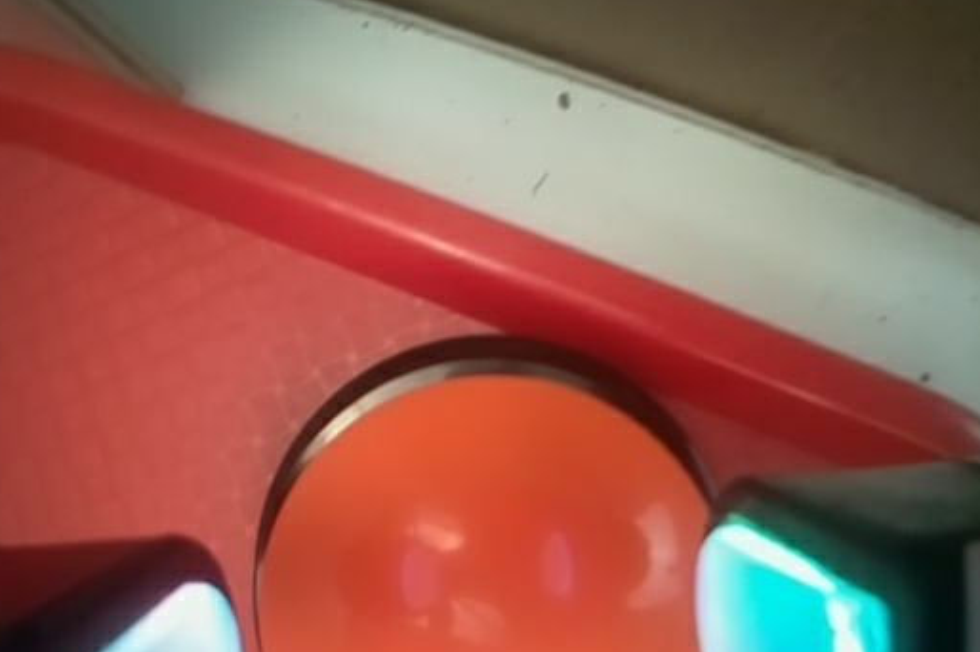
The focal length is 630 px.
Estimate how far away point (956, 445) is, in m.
0.110
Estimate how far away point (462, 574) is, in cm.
9.0
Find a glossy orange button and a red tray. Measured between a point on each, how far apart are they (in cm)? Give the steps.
Glossy orange button: at (477, 620), depth ≈ 8.9 cm
Red tray: at (65, 361), depth ≈ 13.5 cm
Difference across the image ≈ 9.8 cm
Depth difference = 13.5 - 8.9 = 4.6 cm
Distance = √(difference across the image² + depth difference²) = √(9.8² + 4.6²) = 10.8 cm
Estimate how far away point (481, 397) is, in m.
0.094
